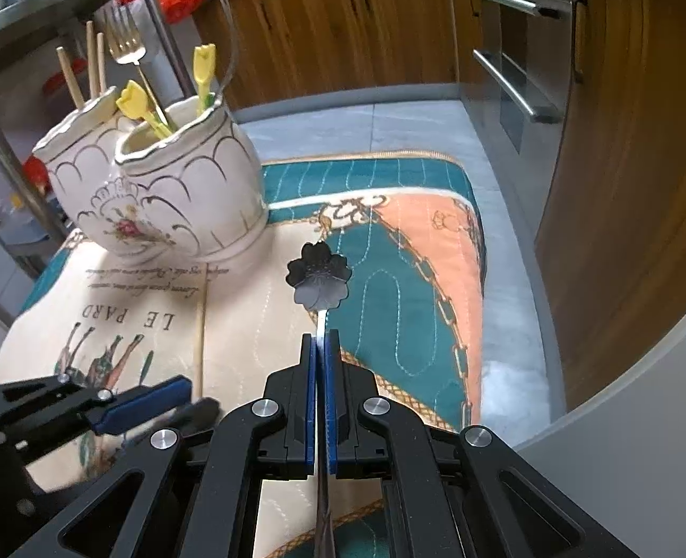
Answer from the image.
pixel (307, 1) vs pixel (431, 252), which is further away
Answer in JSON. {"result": "pixel (307, 1)"}
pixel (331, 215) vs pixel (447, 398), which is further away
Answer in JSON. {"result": "pixel (331, 215)"}
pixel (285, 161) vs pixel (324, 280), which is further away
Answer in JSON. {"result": "pixel (285, 161)"}
